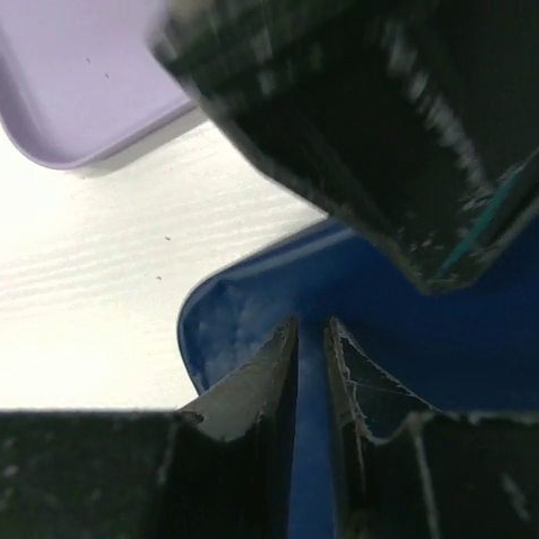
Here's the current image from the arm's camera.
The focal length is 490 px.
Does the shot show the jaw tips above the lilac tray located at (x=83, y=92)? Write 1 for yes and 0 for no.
0
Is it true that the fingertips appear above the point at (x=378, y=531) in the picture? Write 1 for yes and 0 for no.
1
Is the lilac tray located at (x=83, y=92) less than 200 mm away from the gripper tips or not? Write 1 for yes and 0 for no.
1
